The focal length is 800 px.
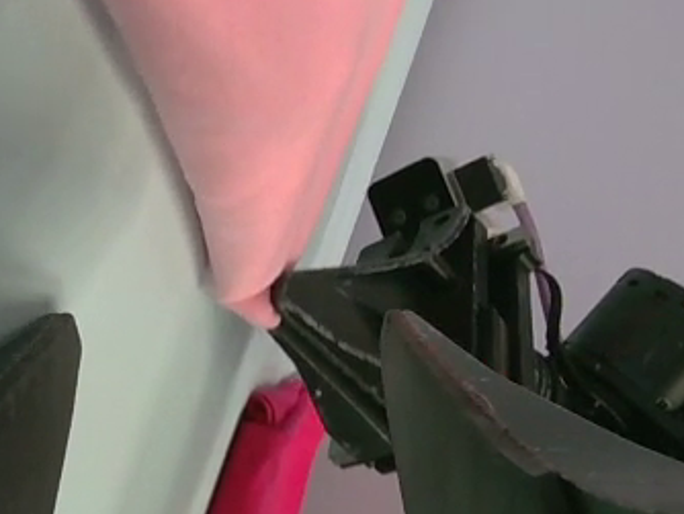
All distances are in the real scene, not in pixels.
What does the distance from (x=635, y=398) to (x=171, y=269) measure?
223mm

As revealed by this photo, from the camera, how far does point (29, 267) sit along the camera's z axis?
0.408 feet

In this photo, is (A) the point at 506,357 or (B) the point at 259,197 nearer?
(B) the point at 259,197

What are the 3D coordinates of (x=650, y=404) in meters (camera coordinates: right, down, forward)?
(0.122, 0.059, 0.345)

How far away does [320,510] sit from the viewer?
0.656m

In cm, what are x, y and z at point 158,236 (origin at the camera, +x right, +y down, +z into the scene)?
(-4.3, -0.5, 18.2)

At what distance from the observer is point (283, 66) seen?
0.526 ft

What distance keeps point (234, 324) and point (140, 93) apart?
6.74 inches

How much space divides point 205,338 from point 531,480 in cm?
19.7

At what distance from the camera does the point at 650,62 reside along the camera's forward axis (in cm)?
67.5

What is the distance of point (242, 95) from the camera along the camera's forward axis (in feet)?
0.494

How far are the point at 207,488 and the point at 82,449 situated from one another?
20.7 centimetres

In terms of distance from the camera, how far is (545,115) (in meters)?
0.674

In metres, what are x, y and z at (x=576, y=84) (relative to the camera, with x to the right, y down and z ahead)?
(0.186, -0.141, 0.676)

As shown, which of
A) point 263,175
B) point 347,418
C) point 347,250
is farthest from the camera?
point 347,250

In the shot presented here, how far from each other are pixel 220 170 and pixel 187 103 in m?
0.029

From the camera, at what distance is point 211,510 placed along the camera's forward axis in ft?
1.314

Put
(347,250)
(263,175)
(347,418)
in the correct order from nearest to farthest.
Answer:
1. (263,175)
2. (347,418)
3. (347,250)

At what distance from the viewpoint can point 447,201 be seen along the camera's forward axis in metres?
0.373

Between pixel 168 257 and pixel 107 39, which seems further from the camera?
pixel 168 257

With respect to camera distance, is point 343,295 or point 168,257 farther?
point 343,295

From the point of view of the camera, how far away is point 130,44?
0.126 metres

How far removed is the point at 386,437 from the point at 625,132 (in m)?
0.463
